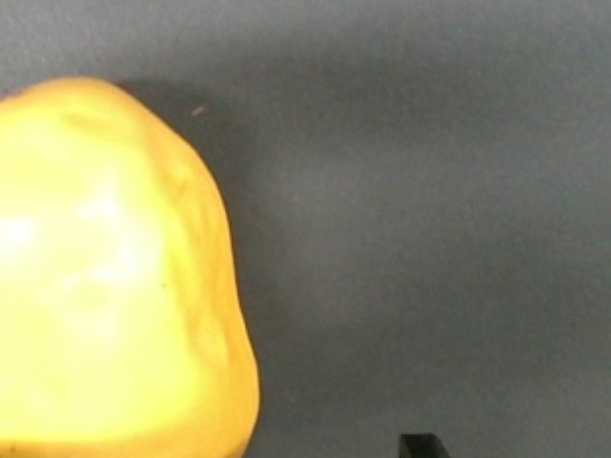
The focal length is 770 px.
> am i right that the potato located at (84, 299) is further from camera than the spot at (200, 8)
No.
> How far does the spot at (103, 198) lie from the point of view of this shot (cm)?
Roughly 12.6 centimetres.
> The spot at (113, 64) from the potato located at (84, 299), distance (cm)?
They're about 6.1 centimetres apart.
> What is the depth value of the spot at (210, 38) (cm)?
Looks like 16.6 centimetres.
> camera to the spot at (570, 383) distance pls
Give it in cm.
It's 20.4 centimetres away.
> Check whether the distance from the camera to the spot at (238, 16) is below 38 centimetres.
Yes.
